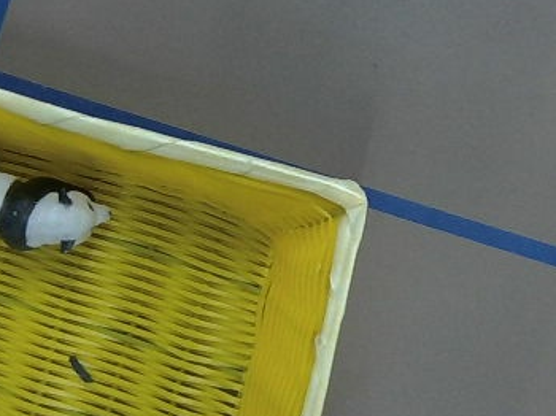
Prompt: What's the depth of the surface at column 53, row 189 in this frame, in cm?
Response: 35.5 cm

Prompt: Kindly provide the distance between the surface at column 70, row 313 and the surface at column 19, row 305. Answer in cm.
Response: 2.6 cm

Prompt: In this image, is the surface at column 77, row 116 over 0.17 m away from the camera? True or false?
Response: True

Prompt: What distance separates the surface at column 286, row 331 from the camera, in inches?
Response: 13.5 in

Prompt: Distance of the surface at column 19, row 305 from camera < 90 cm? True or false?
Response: True

